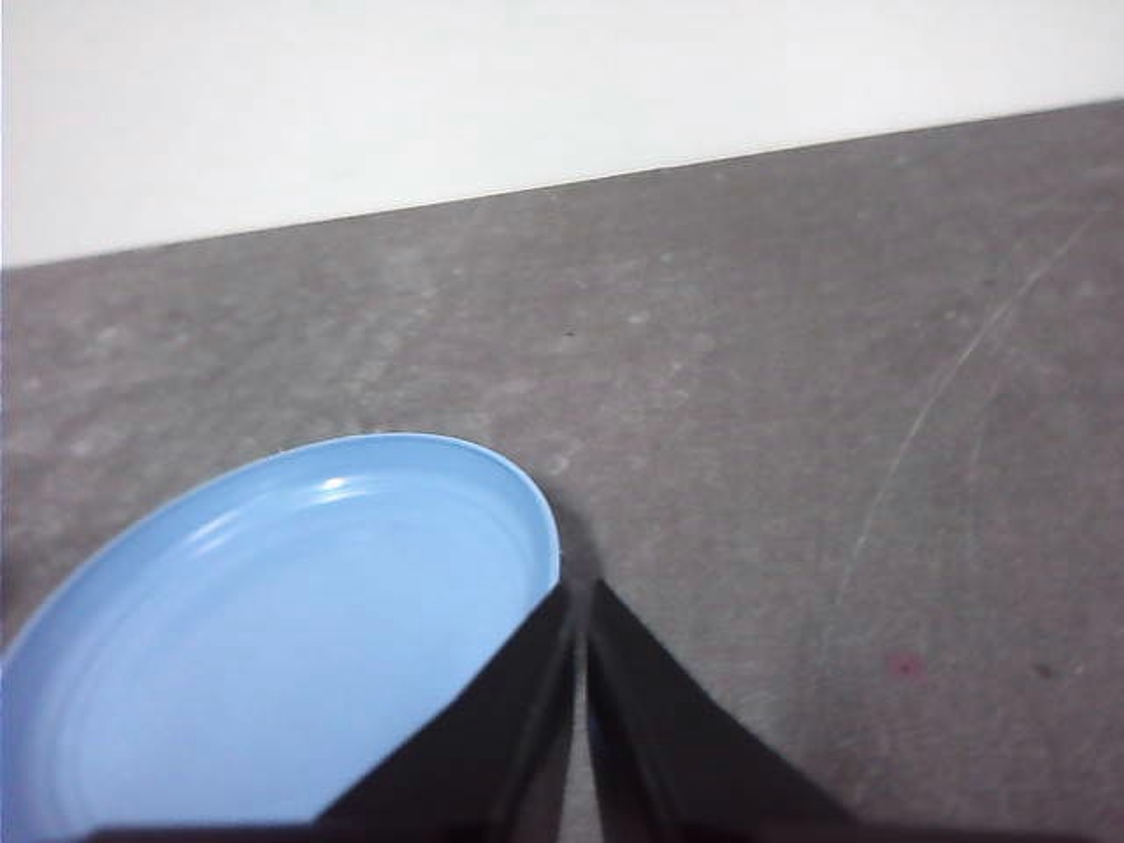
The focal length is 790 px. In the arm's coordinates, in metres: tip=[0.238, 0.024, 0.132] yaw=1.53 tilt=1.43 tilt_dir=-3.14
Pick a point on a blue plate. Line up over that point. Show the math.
Blue plate: at (283, 652)
Spot straight below the gripper: below the image
Error right in the image ≈ -0.138 m
Error up in the image ≈ 0.118 m
Image right, in the arm's axes = (cos(yaw), sin(yaw)) = (cos(1.53), sin(1.53)) = (0.041, 0.999)
Image up, in the arm's axes = (-sin(yaw), cos(yaw)) = (-0.999, 0.041)
Move = error right × image right + error up × image up = -0.138 × (0.041, 0.999) + 0.118 × (-0.999, 0.041) = (-0.124, -0.133) m
Goal = tip + move = (0.238, 0.024) + (-0.124, -0.133) = (0.114, -0.109) m
Distance to move = √((-0.124)² + (-0.133)²) = 0.182 m
Lined up already (within 0.02 m)? 0.182 ≥ 0.02, so no
